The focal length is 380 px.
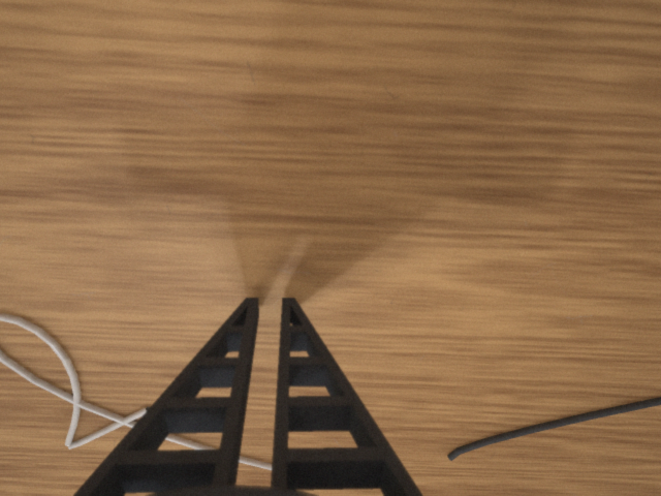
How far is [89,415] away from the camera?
17.6 cm

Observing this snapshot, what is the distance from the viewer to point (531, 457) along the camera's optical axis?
20.9 centimetres

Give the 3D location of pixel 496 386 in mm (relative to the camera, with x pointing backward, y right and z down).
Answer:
(-180, 75, 64)

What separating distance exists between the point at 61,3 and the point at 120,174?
4.7cm

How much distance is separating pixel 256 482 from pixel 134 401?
0.086 meters

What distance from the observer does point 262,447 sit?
7.67 inches

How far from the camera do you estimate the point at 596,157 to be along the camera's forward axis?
0.127 meters

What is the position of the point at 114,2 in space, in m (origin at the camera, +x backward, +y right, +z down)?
(-0.097, -0.058, -0.065)

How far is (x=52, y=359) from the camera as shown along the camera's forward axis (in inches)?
6.18

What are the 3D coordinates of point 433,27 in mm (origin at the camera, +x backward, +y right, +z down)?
(-105, 28, -60)

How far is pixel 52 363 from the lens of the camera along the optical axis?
0.158 m

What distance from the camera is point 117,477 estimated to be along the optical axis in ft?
0.269

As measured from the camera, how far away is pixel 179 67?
105mm

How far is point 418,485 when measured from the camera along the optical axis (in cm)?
21.8
